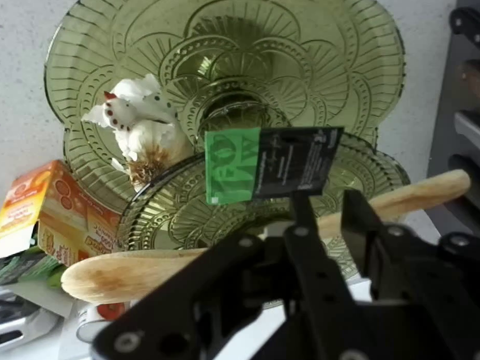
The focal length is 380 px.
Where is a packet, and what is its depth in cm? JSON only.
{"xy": [284, 161], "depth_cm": 22.2}
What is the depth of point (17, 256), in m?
0.386
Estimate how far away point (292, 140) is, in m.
0.211
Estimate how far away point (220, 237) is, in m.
0.269
